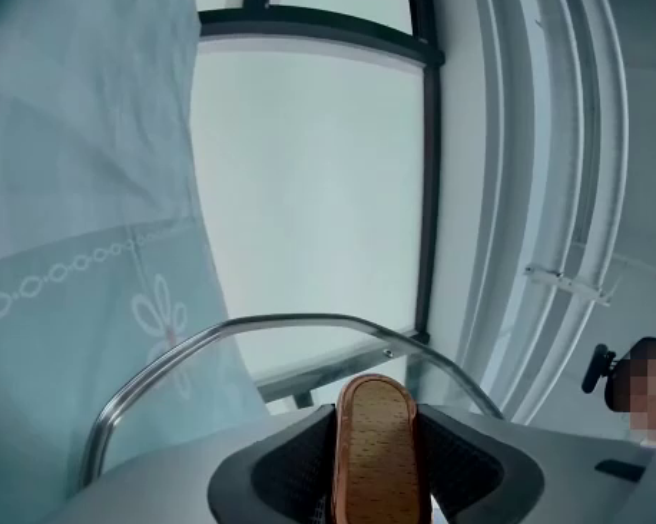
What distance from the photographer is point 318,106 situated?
0.889 m

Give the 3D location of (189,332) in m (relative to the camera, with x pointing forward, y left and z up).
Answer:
(0.331, 0.232, -0.107)

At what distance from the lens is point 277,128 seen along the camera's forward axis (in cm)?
86.7

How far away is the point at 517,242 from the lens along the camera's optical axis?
854mm

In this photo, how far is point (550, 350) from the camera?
670mm

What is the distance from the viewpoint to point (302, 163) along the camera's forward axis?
3.056 feet

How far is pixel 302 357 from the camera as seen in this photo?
3.736 feet

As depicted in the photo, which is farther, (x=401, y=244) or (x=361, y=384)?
(x=401, y=244)

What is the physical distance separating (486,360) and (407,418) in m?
1.504

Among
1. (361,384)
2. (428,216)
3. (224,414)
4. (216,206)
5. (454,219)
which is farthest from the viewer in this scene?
(428,216)

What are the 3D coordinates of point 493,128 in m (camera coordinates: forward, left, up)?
(0.760, -0.706, 0.655)

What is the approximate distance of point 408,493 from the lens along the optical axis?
0.160ft

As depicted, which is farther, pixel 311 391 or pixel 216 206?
pixel 311 391

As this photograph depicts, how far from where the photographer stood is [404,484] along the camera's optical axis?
0.052m

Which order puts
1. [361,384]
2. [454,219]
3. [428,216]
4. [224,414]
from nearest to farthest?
[361,384]
[224,414]
[454,219]
[428,216]

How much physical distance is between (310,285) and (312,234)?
24.6 centimetres

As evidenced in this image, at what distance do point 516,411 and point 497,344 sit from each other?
48.2 cm

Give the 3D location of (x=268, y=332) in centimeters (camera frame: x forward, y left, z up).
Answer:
(105.0, 30.2, -34.1)

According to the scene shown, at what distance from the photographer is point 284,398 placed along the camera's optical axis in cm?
110.7

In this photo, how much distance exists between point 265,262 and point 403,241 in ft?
2.372

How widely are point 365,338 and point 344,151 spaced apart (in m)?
1.022

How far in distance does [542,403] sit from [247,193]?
1841 mm

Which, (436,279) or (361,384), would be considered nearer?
(361,384)
